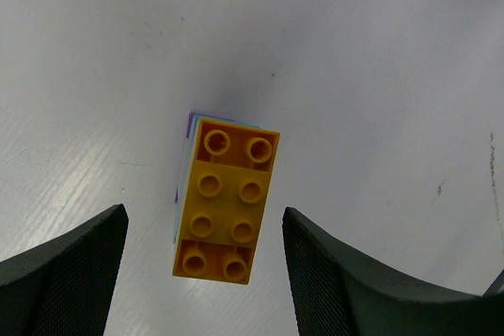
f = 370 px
depth from camera for the orange brick seen at (224, 199)
Measure in centimeters. Format: JSON

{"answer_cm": 13.9}

What's the horizontal offset of the orange brick seen at (224, 199) from the tool tip in this view, in centimeters? Format: JSON Use signs: + is right.

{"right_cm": 0.8}

